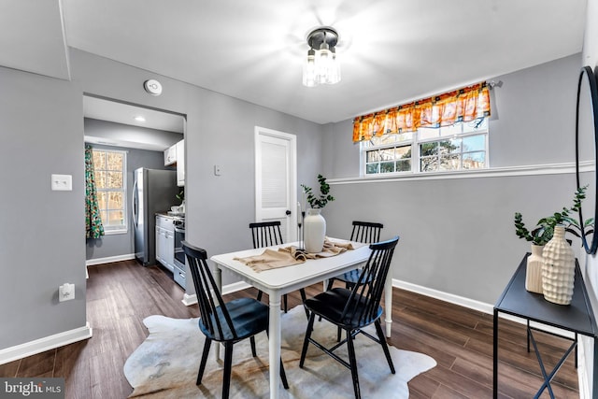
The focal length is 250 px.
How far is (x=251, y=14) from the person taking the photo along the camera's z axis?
5.52 ft

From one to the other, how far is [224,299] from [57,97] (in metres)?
2.39

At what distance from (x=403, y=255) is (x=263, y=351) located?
6.89 feet

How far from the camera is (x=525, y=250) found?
2.34m

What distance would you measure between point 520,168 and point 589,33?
3.83ft

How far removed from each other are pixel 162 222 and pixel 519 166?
4532mm

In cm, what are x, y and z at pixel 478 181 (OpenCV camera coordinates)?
(186, -18, 258)

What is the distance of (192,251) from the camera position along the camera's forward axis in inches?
50.5

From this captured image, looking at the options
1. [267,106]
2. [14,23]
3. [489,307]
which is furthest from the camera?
[267,106]

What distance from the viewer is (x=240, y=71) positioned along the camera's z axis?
2.45 metres

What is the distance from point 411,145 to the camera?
10.6ft

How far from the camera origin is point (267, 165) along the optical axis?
3494mm

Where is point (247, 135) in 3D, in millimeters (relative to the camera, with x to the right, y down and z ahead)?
(-667, -829, 3213)

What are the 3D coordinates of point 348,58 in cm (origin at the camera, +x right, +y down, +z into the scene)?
(44, -125, 222)

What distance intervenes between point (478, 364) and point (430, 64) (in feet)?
8.06

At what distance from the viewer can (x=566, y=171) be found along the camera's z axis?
2.11 meters

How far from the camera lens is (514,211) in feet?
7.83

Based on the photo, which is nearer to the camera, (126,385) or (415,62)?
(126,385)

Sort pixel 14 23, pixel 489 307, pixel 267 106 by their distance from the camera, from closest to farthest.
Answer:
pixel 14 23 < pixel 489 307 < pixel 267 106

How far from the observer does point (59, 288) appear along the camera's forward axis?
200cm

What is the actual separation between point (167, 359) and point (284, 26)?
2556 mm

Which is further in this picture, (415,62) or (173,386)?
(415,62)

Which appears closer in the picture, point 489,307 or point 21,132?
point 21,132
